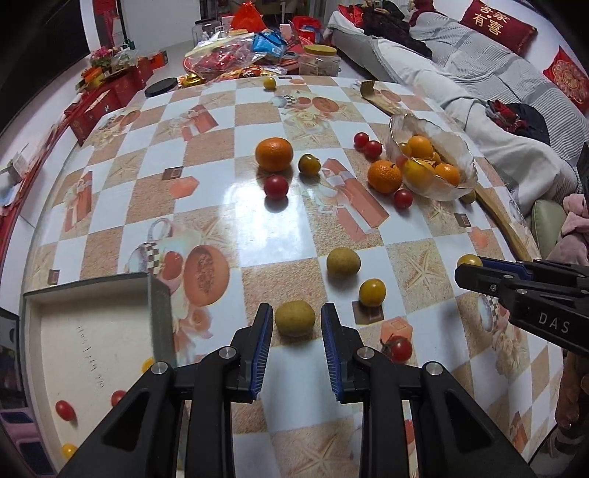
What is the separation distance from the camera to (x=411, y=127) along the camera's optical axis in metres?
0.24

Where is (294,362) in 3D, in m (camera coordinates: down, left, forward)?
(0.082, 0.002, 0.152)

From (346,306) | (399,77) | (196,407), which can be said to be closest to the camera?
(196,407)

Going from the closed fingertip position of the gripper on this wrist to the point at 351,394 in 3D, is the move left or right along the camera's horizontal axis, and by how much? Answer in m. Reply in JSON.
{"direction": "right", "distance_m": 0.017}

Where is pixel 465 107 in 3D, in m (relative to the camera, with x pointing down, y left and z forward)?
(-0.671, -0.789, 0.675)

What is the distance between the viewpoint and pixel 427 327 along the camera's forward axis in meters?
0.17

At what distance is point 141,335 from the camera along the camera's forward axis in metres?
0.14

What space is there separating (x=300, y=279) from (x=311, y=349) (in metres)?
0.06

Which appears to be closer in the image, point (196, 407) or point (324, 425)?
point (196, 407)

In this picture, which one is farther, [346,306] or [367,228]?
[367,228]

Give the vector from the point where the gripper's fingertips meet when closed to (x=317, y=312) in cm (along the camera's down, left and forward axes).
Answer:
(1.2, -1.6, 3.9)

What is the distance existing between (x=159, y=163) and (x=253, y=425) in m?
0.29

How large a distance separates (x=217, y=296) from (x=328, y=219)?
0.390 ft

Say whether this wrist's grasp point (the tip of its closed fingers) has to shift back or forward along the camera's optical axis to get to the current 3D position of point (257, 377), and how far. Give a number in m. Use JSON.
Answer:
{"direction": "back", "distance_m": 0.061}

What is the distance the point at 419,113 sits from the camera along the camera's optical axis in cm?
32.7

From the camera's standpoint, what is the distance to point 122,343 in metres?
0.14

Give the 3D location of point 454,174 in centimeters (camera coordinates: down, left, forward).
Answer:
(-9.1, -18.6, 21.1)

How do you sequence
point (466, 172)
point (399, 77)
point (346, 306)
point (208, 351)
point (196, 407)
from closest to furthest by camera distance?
point (196, 407), point (208, 351), point (346, 306), point (466, 172), point (399, 77)

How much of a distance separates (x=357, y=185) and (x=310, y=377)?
18.8 centimetres

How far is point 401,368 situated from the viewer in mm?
66

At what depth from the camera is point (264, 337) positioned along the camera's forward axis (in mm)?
91

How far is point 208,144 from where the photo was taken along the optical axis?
0.25m

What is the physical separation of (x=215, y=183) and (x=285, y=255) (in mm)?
110

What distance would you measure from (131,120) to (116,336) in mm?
368

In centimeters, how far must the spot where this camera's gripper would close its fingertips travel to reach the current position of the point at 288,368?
5.5

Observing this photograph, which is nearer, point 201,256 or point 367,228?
point 201,256

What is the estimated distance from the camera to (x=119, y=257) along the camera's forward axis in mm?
175
